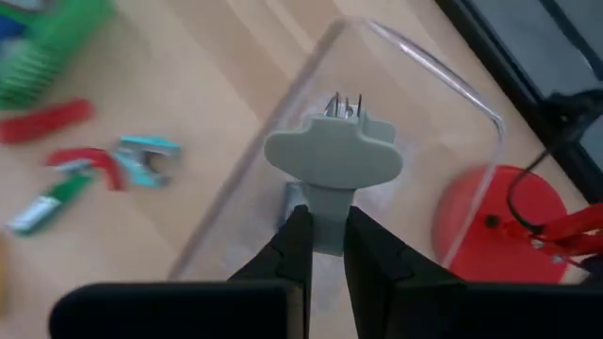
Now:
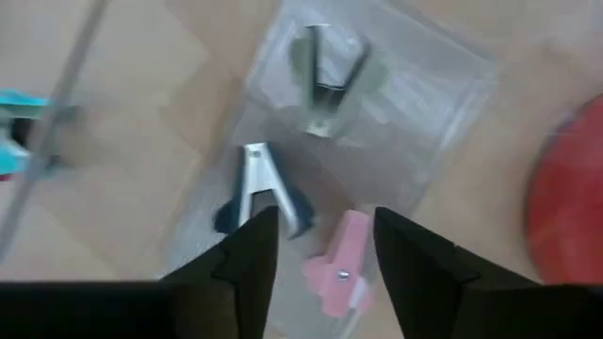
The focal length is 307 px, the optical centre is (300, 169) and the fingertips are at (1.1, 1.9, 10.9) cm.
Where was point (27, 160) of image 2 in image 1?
[157, 177]
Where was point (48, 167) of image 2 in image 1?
[162, 183]
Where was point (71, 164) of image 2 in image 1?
[176, 183]
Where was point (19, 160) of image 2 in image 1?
[149, 178]
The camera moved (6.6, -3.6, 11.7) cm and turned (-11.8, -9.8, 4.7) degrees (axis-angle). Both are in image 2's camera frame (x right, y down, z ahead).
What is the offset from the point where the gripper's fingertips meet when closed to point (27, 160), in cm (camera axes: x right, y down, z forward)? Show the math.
In image 1: (157, 177)
Lens distortion: small
Corrected for the turn = (157, 177) rotated by (11.8, 9.8, -4.7) degrees = (214, 124)
Disparity in x = 214 - 27 = 187 px
Pixels from centre = 214 - 300 = -86 px
Depth = (focal length · move right - pixels from centre · move ahead) / disparity = (307 · 6.6 - (-86) · 11.7) / 187 = (2026.2 - (-1006.2)) / 187 = 3032.4 / 187 = 16.2 cm
Right of the camera ≈ -14.6 cm
Down from the camera ≈ -0.5 cm
From the fingertips = (right, down, depth) - fingertips = (-14.6, -0.5, 16.2) - (1.1, 1.9, 10.9) = (-15.7, -2.4, 5.3) cm
Between the fingers? no
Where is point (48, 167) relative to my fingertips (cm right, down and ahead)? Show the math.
In image 1: (162, 183)
Lens distortion: small
Corrected for the turn = (162, 183) rotated by (11.8, 9.8, -4.7) degrees = (219, 129)
Disparity in x = 219 - 48 = 171 px
Pixels from centre = 219 - 300 = -81 px
Depth = (focal length · move right - pixels from centre · move ahead) / disparity = (307 · 6.6 - (-81) · 11.7) / 171 = (2026.2 - (-947.7)) / 171 = 2973.9 / 171 = 17.4 cm
Right of the camera ≈ -14.5 cm
Down from the camera ≈ -0.2 cm
From the fingertips = (right, down, depth) - fingertips = (-14.5, -0.2, 17.4) - (1.1, 1.9, 10.9) = (-15.6, -2.1, 6.5) cm
Between the fingers? no
